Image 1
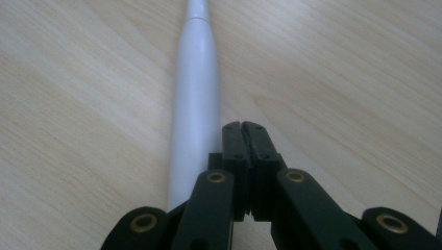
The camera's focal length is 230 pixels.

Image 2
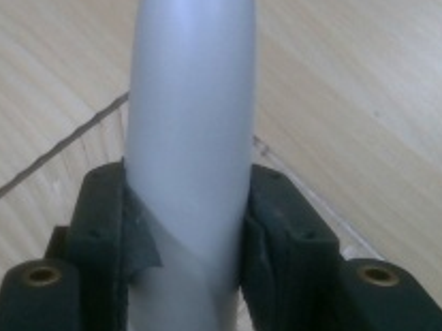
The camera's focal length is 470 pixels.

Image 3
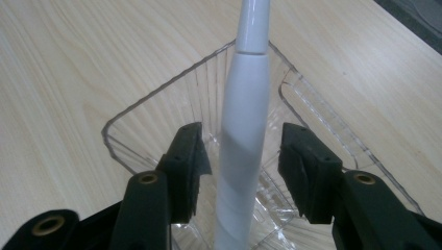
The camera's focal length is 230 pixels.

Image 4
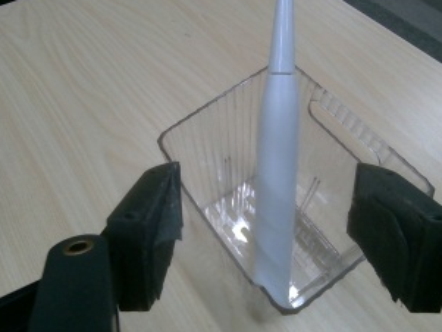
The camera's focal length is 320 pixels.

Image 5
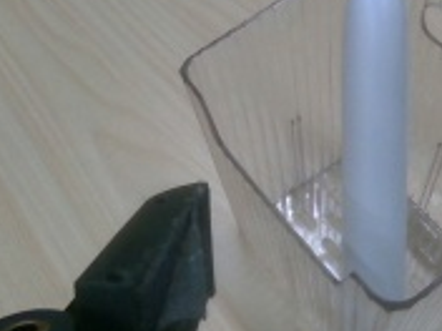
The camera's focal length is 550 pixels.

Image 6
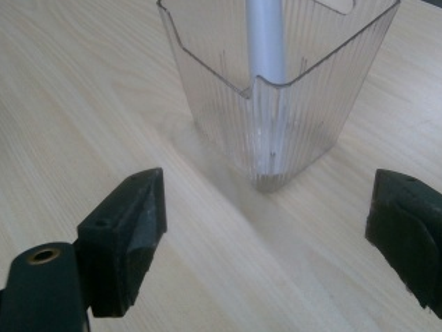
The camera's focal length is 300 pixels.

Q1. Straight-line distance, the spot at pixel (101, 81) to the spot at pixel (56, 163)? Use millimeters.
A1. 100

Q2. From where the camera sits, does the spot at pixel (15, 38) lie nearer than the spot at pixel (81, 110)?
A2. no

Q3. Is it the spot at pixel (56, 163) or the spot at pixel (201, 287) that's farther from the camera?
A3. spot at pixel (56, 163)

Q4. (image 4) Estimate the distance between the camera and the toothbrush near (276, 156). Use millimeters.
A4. 179

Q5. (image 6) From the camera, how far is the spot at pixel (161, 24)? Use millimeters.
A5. 360

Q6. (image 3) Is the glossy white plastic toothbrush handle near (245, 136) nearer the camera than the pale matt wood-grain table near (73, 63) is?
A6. yes

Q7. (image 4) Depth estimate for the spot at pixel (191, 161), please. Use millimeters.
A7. 204

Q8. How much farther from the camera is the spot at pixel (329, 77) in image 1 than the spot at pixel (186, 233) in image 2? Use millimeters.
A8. 73

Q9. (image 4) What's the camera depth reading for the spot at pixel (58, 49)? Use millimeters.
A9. 367

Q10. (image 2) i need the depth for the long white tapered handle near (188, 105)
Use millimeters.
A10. 82

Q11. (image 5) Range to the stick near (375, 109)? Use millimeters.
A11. 186

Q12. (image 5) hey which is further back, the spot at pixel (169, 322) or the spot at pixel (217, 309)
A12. spot at pixel (217, 309)

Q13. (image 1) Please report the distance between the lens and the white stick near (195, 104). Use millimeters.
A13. 120

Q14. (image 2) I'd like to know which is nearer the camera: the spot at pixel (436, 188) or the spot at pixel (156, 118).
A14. spot at pixel (156, 118)

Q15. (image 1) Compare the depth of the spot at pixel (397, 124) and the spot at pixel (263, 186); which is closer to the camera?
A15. spot at pixel (263, 186)

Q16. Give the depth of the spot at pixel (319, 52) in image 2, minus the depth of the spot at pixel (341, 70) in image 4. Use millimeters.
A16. -57

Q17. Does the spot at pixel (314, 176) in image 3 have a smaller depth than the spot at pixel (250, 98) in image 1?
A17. yes

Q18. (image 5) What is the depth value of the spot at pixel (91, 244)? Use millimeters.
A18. 275

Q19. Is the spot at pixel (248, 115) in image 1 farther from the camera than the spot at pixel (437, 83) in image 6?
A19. no

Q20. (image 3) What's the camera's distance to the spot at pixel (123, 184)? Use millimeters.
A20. 197

